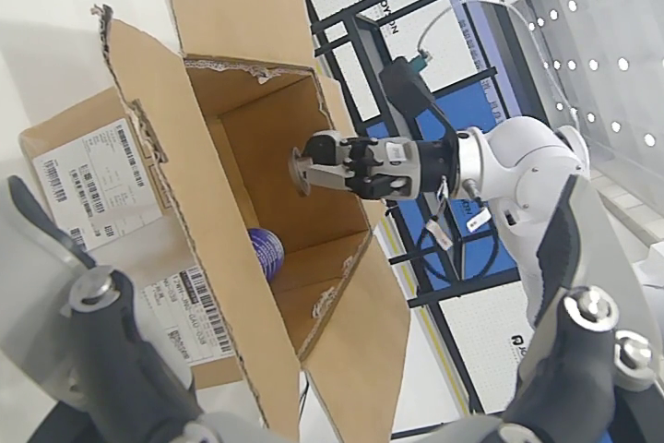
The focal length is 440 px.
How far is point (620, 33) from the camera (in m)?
5.59
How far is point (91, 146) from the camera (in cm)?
31.3
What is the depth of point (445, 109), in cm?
322.8
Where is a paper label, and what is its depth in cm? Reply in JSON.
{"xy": [182, 302], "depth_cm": 30.9}
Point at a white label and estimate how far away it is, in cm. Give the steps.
Position in the image: (96, 184)
Edges: (76, 139), (120, 235)
Size in the image = √((120 - 76)² + (235 - 139)²) = 106 px
Real size ≈ 7.6 cm
Depth = focal length × real size / size in the image = 440 × 7.6 / 106 = 31.5 cm
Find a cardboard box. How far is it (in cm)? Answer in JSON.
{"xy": [329, 298], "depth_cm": 40.8}
